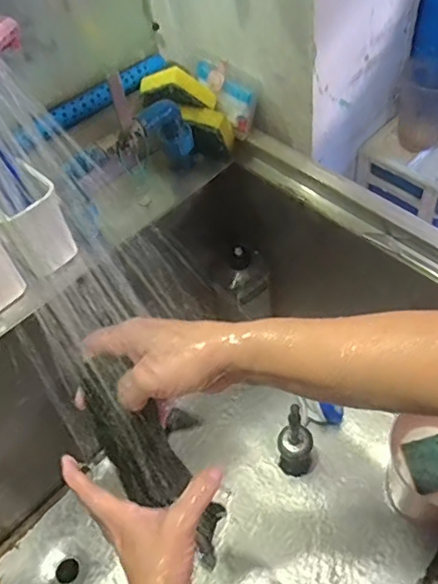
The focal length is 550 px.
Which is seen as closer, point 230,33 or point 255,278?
point 230,33

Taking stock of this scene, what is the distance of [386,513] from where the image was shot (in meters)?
0.864

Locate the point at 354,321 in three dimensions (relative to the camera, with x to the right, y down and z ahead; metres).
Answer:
(0.102, 0.021, 0.397)

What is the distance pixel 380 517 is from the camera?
2.837 feet

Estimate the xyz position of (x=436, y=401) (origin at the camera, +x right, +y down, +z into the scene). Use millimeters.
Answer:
(152, 76, 369)

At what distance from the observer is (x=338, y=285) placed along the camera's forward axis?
1.185m

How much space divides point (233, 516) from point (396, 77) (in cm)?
74.4

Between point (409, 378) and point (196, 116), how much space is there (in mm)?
502

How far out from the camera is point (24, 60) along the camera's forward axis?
26.56 inches

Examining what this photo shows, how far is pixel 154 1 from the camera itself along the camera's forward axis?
2.535 ft

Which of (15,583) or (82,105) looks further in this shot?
(15,583)

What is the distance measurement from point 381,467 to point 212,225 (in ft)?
1.584

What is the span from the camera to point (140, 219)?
75.7 centimetres

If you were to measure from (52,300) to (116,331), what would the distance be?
0.991 feet

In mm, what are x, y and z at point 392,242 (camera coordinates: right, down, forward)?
(221, -63, 664)

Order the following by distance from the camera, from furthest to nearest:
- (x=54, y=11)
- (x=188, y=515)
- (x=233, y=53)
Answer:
(x=233, y=53), (x=54, y=11), (x=188, y=515)

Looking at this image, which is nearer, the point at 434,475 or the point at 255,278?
the point at 434,475

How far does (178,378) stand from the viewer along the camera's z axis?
400mm

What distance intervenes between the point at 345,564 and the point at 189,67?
2.588 feet

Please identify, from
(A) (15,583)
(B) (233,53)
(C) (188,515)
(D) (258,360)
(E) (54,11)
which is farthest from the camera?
(A) (15,583)

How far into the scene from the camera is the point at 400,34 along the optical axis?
0.774 m

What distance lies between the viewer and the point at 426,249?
641 mm

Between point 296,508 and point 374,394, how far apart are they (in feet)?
1.891
